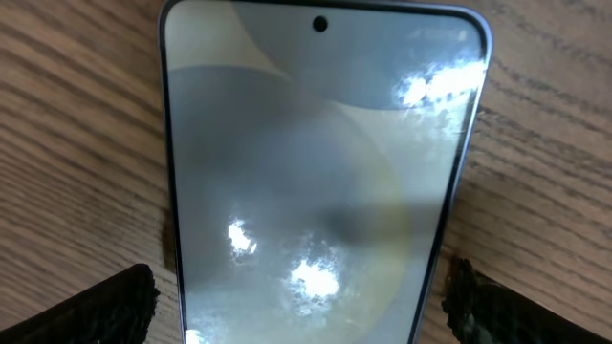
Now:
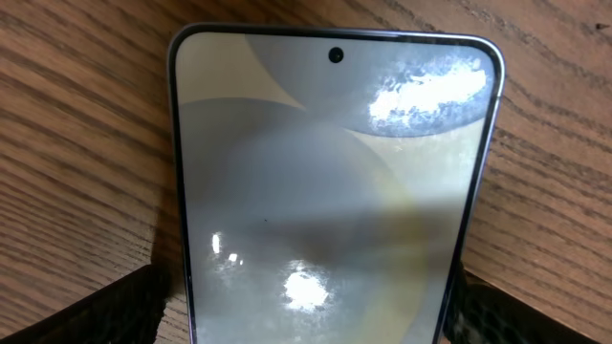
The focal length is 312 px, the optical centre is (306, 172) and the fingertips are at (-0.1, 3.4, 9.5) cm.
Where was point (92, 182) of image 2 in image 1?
[80, 150]
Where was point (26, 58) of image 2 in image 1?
[16, 30]
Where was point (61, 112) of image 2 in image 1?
[50, 82]
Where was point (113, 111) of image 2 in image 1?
[97, 82]
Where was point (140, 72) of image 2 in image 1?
[120, 43]
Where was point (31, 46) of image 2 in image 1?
[20, 18]
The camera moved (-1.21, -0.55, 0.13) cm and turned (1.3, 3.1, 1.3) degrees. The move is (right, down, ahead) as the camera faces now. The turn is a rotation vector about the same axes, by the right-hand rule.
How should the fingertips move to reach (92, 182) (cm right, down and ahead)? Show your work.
Same point in image 1: (80, 150)
Lens distortion: small
Without the rotation = (80, 150) rotated by (-1.3, -3.1, -1.3) degrees = (53, 162)
Disparity in x = 53 - 92 = -39 px
Pixels from centre = 53 - 306 = -253 px
Depth = (focal length · move right - pixels from centre · move ahead) / disparity = (312 · (-1.21) - (-253) · 0.13) / (-39) = (-377.52 - (-32.89)) / (-39) = -344.63 / (-39) = 8.8 cm
Right of the camera = (x - centre x) · depth / focal length = (92 - 306) · 8.8 / 312 = -6.0 cm
Down from the camera = (y - centre y) · depth / focal length = (182 - 172) · 8.8 / 312 = 0.3 cm
Offset = (right, down, depth) - fingertips = (-6.0, 0.3, 8.8) - (-0.1, 3.4, 9.5) = (-5.9, -3.1, -0.7) cm
If I closed now, would that point be between the fingertips? no
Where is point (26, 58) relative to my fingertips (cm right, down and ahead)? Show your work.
Same point in image 1: (16, 30)
Lens distortion: small
Without the rotation = (16, 30) rotated by (-1.3, -3.1, -1.3) degrees = (-17, 38)
Disparity in x = -17 - 26 = -43 px
Pixels from centre = -17 - 306 = -323 px
Depth = (focal length · move right - pixels from centre · move ahead) / disparity = (312 · (-1.21) - (-323) · 0.13) / (-43) = (-377.52 - (-41.99)) / (-43) = -335.53 / (-43) = 7.8 cm
Right of the camera = (x - centre x) · depth / focal length = (26 - 306) · 7.8 / 312 = -7.0 cm
Down from the camera = (y - centre y) · depth / focal length = (58 - 172) · 7.8 / 312 = -2.8 cm
Offset = (right, down, depth) - fingertips = (-7.0, -2.8, 7.8) - (-0.1, 3.4, 9.5) = (-6.9, -6.2, -1.7) cm
If I closed now, would that point be between the fingertips? no
